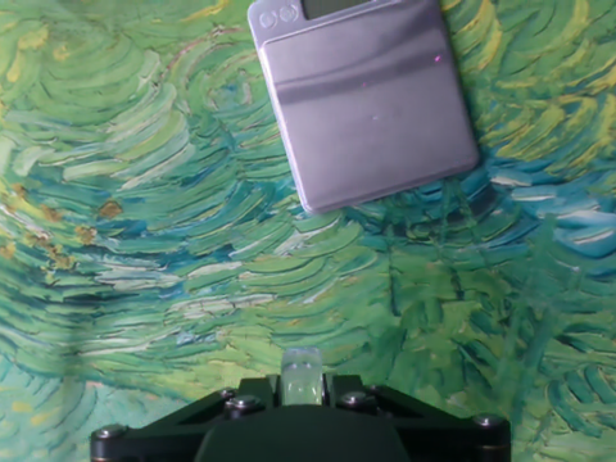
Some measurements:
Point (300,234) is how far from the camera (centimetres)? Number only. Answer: 34.9
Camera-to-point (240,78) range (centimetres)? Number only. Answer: 34.5
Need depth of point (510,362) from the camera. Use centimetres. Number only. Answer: 34.7
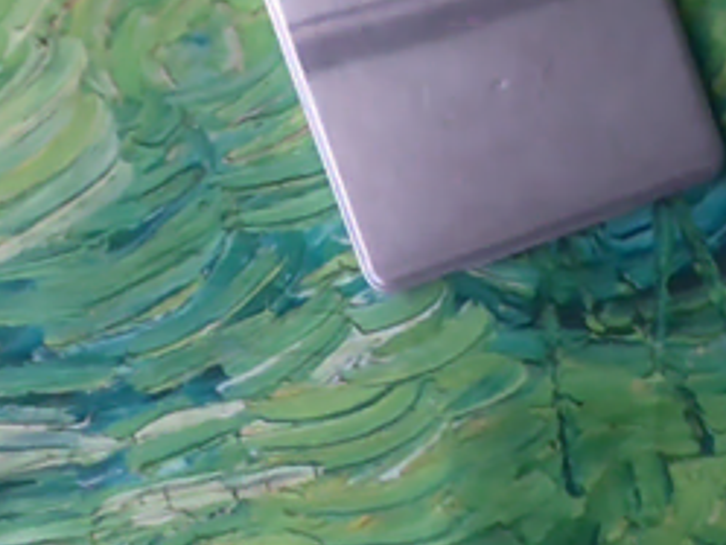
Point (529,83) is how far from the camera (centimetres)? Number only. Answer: 36.5
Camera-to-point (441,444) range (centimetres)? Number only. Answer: 37.9
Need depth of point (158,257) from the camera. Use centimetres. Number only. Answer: 38.4
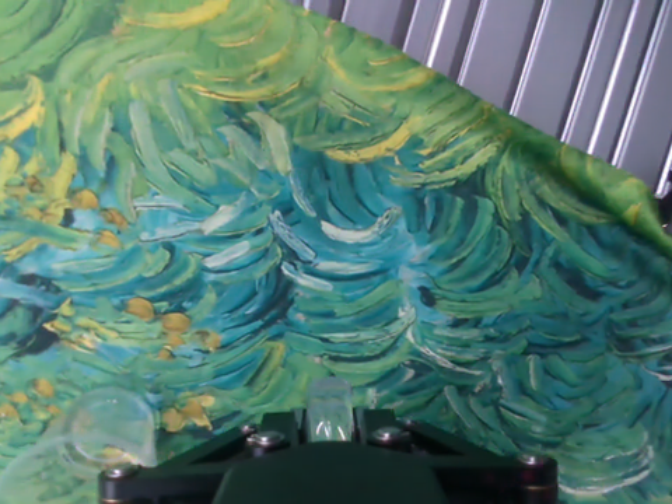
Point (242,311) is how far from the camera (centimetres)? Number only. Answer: 37.2
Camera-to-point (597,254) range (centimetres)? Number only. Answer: 41.8
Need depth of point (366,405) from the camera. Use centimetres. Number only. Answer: 39.8
